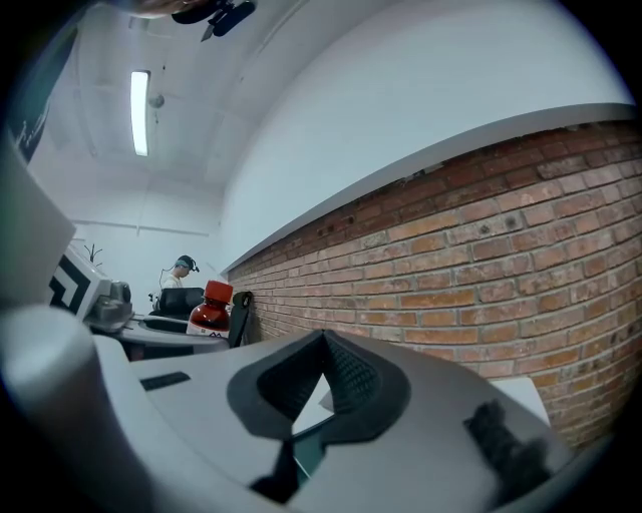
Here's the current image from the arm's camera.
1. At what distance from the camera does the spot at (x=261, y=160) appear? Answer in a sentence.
The spot at (x=261, y=160) lies at roughly 1.18 m from the camera.
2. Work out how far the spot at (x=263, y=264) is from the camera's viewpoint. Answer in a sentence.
In this image, the depth of the spot at (x=263, y=264) is roughly 1.27 m.
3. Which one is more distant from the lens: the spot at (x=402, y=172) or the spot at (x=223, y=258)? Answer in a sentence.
Checking the spot at (x=402, y=172) against the spot at (x=223, y=258), the farther from the camera turns out to be the spot at (x=223, y=258).
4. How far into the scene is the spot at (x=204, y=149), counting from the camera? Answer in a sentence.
The depth at the spot at (x=204, y=149) is 1.69 m.
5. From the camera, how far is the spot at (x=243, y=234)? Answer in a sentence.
Measured from the camera, the spot at (x=243, y=234) is 1.31 m away.
